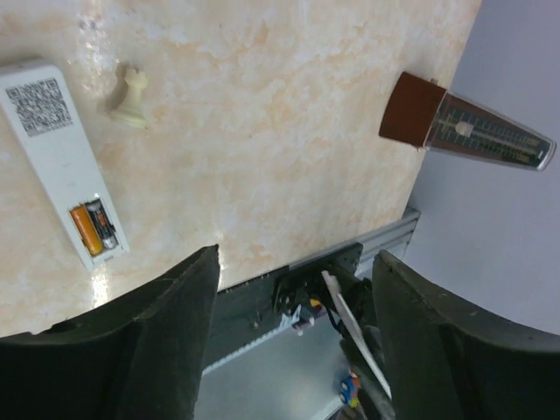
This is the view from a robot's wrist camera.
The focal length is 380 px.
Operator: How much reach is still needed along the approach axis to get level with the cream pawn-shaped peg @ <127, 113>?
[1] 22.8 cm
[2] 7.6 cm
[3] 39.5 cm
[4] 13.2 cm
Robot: 4
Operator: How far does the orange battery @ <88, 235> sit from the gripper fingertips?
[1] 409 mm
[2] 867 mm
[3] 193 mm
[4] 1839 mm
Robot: 3
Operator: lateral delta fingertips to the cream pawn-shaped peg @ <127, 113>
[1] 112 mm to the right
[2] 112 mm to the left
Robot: 2
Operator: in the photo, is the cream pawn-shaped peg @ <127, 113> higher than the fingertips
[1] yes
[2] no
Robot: 1
